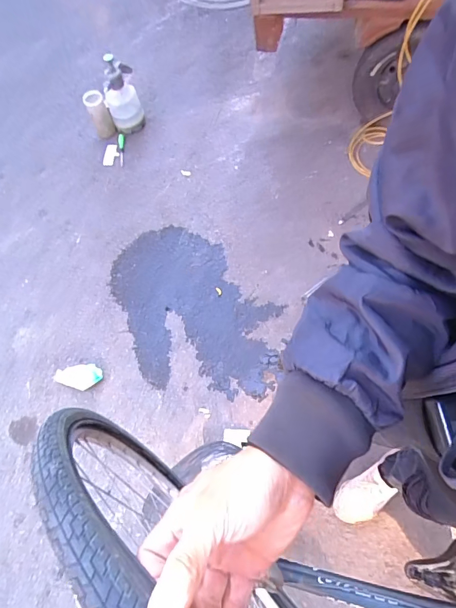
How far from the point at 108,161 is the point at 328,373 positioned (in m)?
1.772

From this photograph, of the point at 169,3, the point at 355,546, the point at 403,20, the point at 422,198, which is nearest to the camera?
the point at 422,198

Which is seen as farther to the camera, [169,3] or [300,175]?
[169,3]

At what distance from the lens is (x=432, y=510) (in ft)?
2.361

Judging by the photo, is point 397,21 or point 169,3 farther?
point 169,3

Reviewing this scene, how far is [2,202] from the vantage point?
5.384 ft

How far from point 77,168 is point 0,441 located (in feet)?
3.774

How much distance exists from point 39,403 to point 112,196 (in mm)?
891

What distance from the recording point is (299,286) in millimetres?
1517

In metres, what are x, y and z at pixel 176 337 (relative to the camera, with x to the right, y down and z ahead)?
(-0.191, 0.124, 1.466)

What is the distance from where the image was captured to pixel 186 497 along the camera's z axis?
297 mm

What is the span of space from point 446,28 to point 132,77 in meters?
1.894

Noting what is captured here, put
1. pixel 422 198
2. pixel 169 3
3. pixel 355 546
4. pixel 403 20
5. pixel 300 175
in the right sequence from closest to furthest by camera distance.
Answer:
pixel 422 198
pixel 355 546
pixel 403 20
pixel 300 175
pixel 169 3

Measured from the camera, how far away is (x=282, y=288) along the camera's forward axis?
1.519 m

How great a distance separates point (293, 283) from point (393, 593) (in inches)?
39.28

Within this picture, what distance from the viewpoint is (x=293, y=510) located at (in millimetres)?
286

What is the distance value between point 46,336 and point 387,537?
4.421 feet

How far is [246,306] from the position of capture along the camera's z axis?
1502 millimetres

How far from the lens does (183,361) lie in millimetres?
1429

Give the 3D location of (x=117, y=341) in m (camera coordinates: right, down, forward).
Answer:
(-0.418, 0.141, 1.478)

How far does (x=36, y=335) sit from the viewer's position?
1.498m

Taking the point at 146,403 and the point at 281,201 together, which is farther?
the point at 281,201

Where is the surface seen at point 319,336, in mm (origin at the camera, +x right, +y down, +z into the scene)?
(74, 26, 317)
